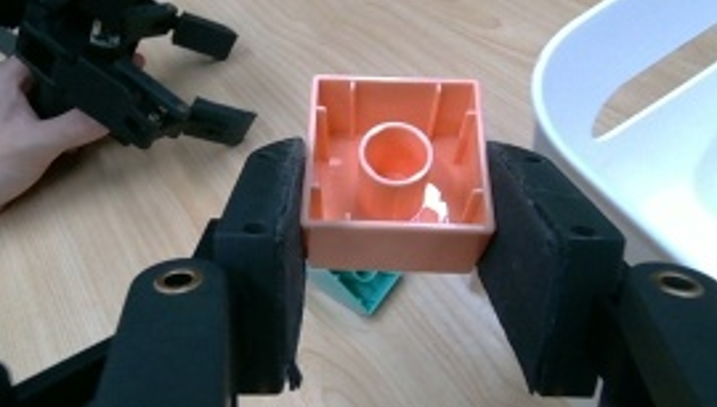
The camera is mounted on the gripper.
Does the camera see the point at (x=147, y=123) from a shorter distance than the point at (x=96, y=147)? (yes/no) yes
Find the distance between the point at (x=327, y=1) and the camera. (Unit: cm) I'd say 42.7 cm.
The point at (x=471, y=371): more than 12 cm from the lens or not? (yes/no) yes
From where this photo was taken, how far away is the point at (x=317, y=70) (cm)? I'd say 38.2 cm.
